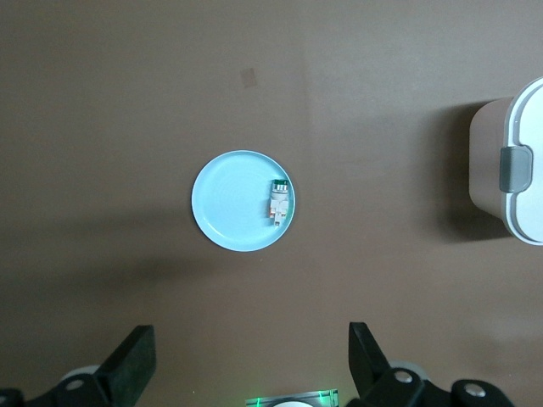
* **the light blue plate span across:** 184mm
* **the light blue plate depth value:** 591mm
